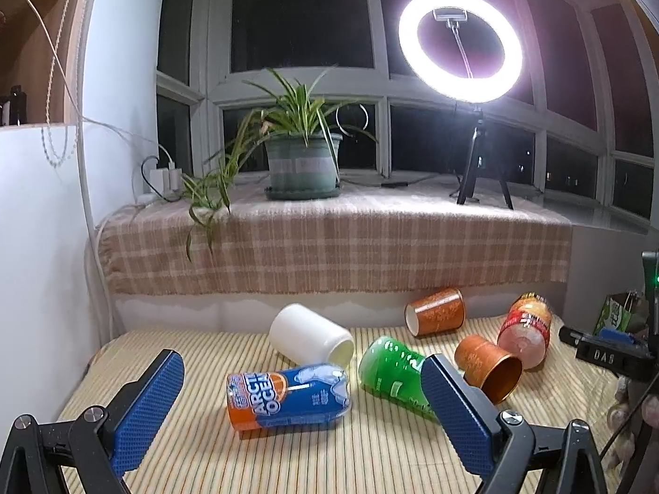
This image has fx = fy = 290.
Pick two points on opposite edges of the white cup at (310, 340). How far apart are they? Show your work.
Physical size: about 11.2 cm
Edges: (273, 320), (349, 362)
Apparent size = sqrt((349 - 273)^2 + (362 - 320)^2) = 87 px
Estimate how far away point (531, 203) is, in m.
0.501
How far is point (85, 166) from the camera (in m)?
0.383
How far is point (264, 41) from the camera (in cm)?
89.2
